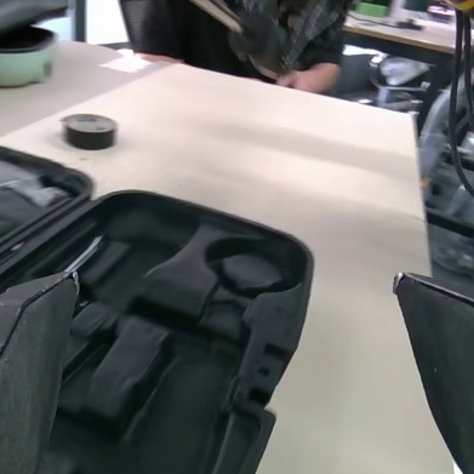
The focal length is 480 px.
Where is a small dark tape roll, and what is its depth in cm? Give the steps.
Pixel: (85, 130)
Edge pixels: (64, 132), (115, 132)
Span in pixels = 115 − 64 = 51 px
Real span ≈ 4.7 cm
Depth = focal length × real span / span in pixels = 480 × 4.7 / 51 = 44.2 cm
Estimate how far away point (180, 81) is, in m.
0.71
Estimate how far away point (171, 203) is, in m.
0.31
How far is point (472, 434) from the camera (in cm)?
7.5
